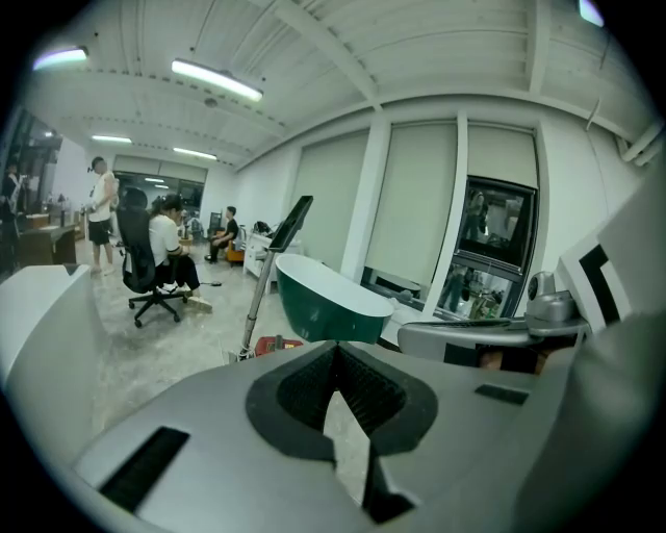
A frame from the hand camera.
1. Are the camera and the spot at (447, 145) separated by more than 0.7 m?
yes
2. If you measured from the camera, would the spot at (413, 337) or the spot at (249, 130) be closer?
spot at (413, 337)
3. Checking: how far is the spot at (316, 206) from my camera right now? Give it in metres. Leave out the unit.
2.35
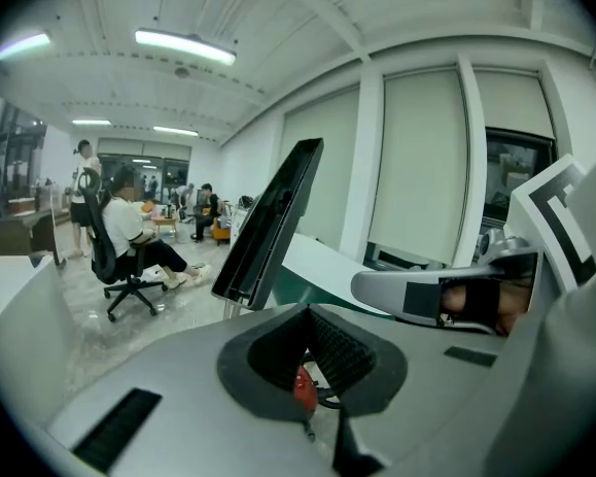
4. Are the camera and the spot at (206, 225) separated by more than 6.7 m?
no
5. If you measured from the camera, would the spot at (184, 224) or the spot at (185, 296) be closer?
spot at (185, 296)
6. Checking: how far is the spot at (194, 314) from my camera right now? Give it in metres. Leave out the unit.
1.13
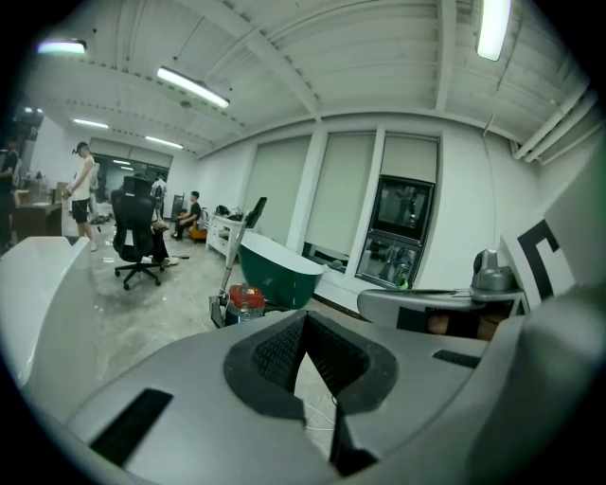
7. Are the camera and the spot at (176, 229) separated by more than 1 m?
yes
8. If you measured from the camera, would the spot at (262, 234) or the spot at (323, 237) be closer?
spot at (323, 237)
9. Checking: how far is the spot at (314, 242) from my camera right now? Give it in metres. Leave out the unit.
2.17
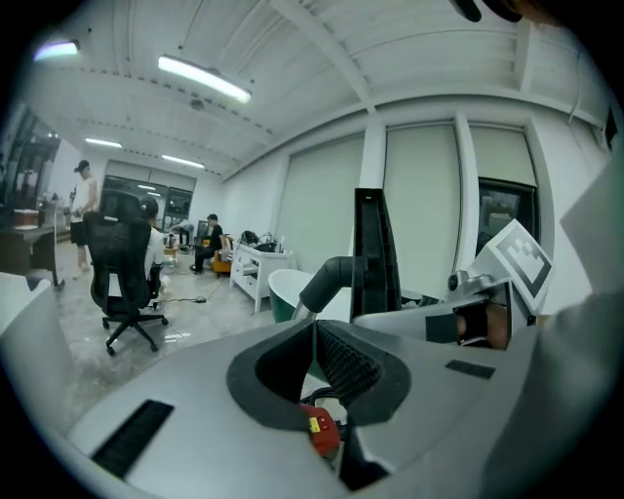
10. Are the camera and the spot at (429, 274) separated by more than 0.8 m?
yes
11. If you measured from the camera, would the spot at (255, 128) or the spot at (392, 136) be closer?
spot at (392, 136)
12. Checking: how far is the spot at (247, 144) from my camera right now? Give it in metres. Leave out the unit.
2.72
